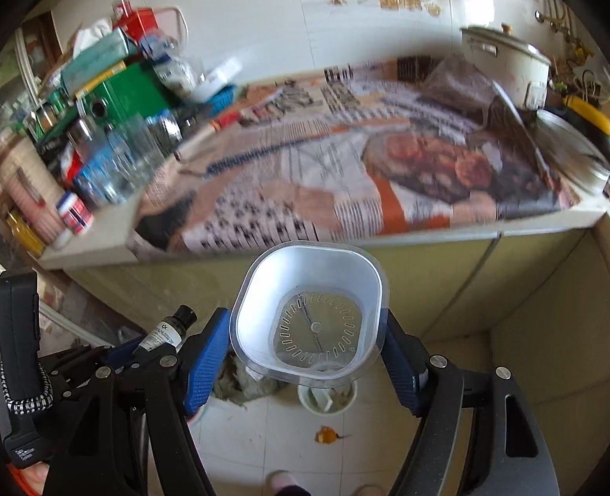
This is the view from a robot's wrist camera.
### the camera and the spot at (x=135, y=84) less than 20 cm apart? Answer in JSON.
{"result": false}

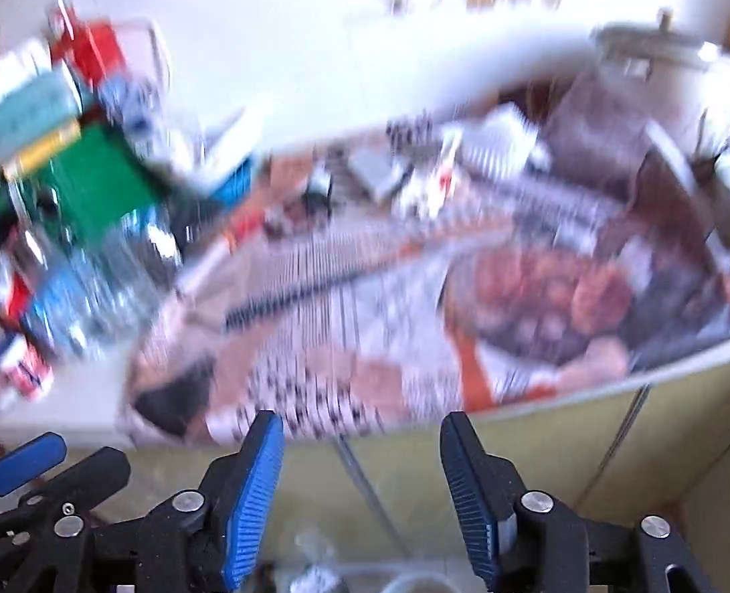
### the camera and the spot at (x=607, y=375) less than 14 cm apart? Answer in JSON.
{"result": false}

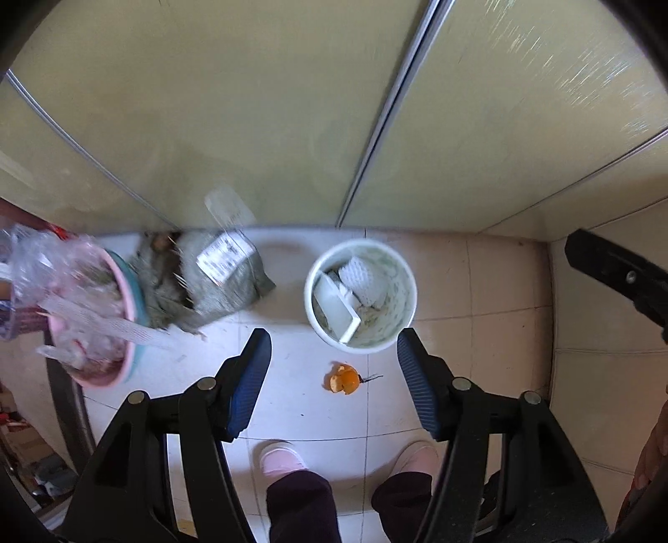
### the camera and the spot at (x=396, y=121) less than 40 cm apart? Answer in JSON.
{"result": true}

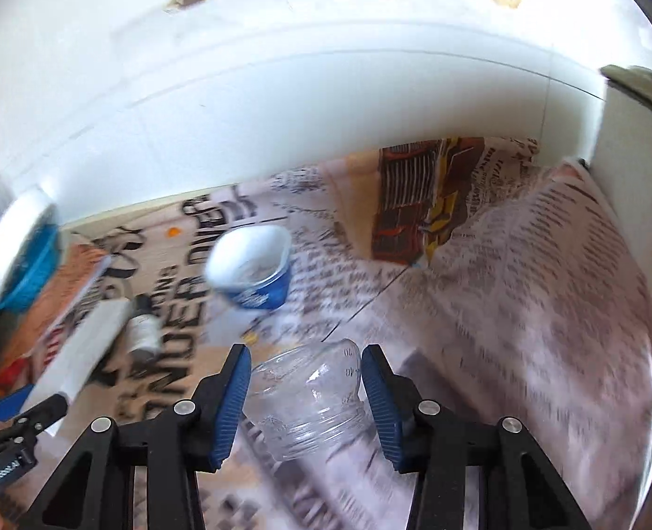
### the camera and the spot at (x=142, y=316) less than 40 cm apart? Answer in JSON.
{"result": true}

